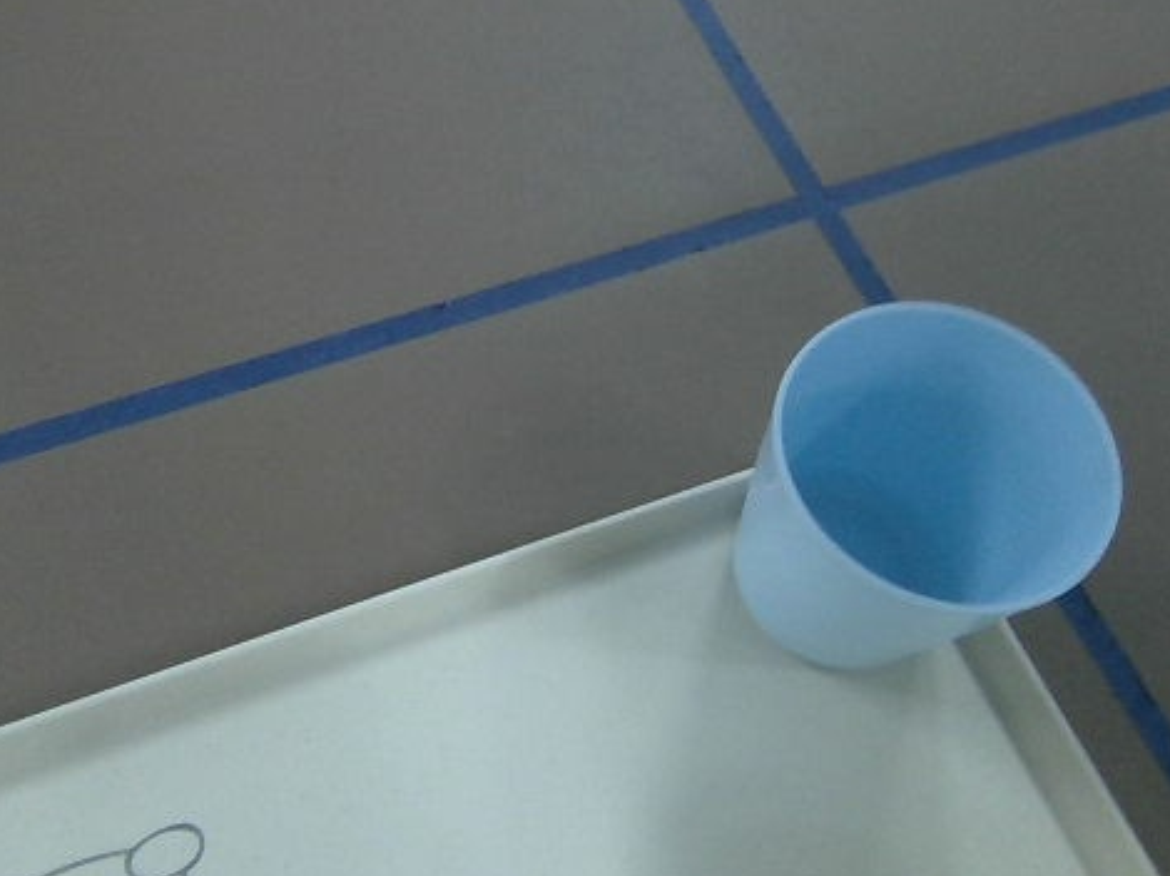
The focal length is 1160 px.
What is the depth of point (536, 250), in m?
0.37
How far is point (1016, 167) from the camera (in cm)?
39.9
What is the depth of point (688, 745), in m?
0.30
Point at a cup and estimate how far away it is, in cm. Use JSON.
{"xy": [937, 476], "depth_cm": 30.5}
